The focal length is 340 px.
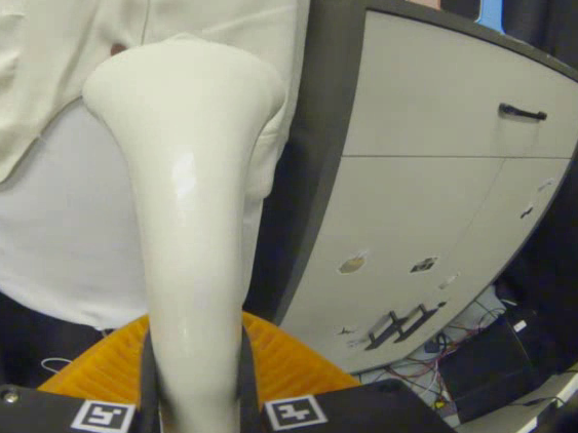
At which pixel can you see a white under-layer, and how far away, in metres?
(50, 241), 0.278 metres

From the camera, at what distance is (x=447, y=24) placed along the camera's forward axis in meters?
0.225

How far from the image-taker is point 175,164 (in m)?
0.109

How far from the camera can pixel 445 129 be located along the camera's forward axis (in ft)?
1.004

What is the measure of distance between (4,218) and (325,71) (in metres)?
0.351

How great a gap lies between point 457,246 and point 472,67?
32.2cm

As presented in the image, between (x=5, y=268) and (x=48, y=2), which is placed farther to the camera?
(x=5, y=268)

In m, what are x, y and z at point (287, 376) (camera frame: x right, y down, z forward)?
(0.003, 0.060, 0.100)

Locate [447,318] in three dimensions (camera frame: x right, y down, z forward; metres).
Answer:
(0.437, 0.313, 0.790)

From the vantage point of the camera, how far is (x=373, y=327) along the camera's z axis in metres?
0.645

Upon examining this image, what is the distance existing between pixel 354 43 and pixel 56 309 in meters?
0.454

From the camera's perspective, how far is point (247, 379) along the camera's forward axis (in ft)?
0.318

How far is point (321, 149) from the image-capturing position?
11.64 inches

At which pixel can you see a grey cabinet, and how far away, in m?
(439, 160), 0.336 m

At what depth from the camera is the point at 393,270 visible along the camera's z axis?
1.569 ft

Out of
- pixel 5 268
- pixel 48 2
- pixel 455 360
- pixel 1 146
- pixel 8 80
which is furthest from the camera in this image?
pixel 455 360

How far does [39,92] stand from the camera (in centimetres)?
19.5

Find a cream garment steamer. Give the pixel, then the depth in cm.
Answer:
[189, 211], 10.9 cm

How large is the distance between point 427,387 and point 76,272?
1.425 metres

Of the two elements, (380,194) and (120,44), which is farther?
(380,194)
